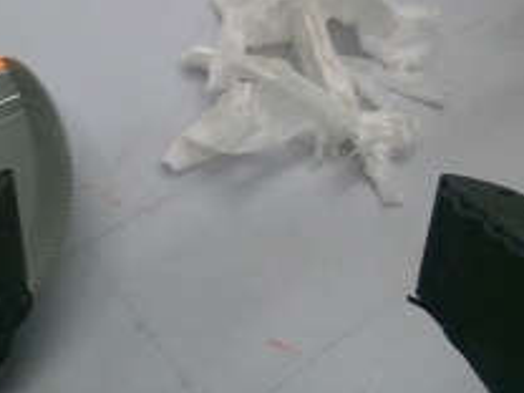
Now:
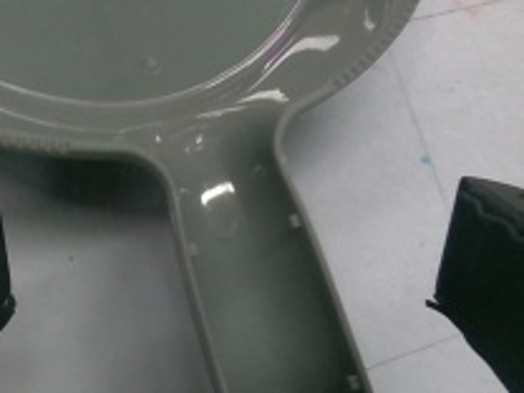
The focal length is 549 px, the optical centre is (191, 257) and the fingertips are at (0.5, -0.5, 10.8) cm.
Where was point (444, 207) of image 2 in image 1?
[161, 356]
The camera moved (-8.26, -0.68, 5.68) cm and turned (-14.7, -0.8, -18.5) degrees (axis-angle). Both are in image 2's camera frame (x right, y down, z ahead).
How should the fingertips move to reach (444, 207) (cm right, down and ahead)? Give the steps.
Match in image 1: (161, 356)
Lens distortion: small
Corrected for the turn = (161, 356) rotated by (14.7, 0.8, 18.5) degrees = (162, 203)
Disparity in x = 162 - 444 = -282 px
Pixels from centre = 162 - 191 = -29 px
Depth = (focal length * move right - pixels from centre * move ahead) / disparity = (549 * (-8.26) - (-29) * 5.68) / (-282) = (-4534.74 - (-164.72)) / (-282) = -4370.02 / (-282) = 15.5 cm
Right of the camera = (x - centre x) * depth / focal length = (444 - 191) * 15.5 / 549 = 7.1 cm
Down from the camera = (y - centre y) * depth / focal length = (207 - 257) * 15.5 / 549 = -1.4 cm
From the fingertips = (right, down, depth) - fingertips = (7.1, -1.4, 15.5) - (0.5, -0.5, 10.8) = (6.6, -0.9, 4.7) cm
Between the fingers? no
